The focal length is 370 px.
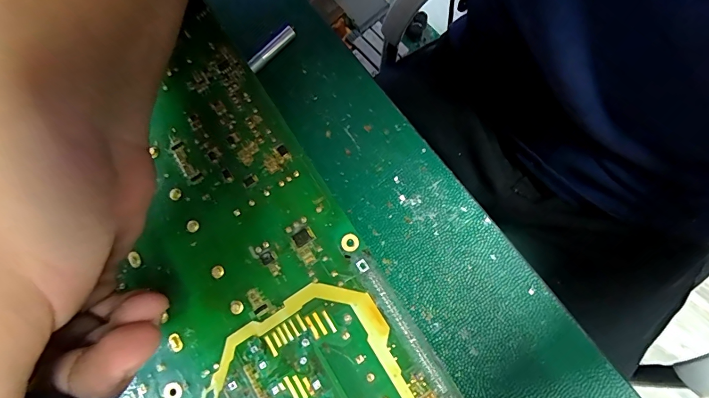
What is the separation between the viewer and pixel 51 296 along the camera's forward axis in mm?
96

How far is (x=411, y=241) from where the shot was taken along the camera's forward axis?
0.198 metres

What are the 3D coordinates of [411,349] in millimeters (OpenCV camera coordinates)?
(23, 60, 150)

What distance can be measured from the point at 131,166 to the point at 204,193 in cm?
4.1

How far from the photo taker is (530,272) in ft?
0.603

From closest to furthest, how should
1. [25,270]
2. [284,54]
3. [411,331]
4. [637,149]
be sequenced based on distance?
[25,270], [411,331], [284,54], [637,149]

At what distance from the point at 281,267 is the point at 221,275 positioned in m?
0.027

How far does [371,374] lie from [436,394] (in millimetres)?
27

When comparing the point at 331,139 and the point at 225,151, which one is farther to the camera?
the point at 331,139

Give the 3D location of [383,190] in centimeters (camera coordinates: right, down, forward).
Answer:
(1.6, -0.5, 20.7)

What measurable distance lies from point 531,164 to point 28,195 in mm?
387

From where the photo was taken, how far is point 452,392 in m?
0.145

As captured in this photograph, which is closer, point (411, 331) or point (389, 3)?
point (411, 331)

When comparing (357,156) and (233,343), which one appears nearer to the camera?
(233,343)

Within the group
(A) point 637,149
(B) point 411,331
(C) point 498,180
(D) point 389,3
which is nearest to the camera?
(B) point 411,331

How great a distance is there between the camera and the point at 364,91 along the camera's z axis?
0.732 feet

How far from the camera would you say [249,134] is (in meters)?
0.177

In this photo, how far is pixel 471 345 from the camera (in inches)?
7.08

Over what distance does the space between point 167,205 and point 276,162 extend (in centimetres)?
5.3

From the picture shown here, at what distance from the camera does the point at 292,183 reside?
171 millimetres

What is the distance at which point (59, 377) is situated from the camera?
113 mm

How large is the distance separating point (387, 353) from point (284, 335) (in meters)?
0.044

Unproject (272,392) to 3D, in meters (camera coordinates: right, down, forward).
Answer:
(-0.033, 0.079, 0.156)
